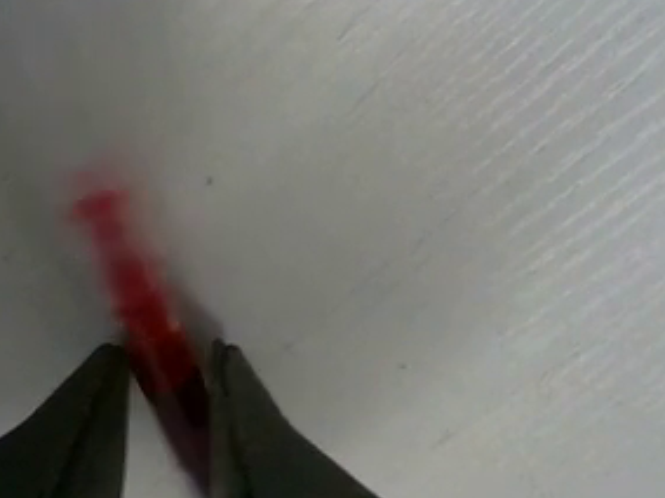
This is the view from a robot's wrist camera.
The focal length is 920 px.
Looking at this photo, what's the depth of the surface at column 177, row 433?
About 6.1 in.

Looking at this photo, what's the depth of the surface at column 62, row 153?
About 4.9 in.

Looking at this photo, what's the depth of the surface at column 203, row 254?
About 5.5 in.

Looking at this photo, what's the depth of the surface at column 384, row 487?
About 6.9 in.

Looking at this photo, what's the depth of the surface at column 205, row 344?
About 5.8 in.

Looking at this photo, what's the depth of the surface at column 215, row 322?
About 5.8 in.

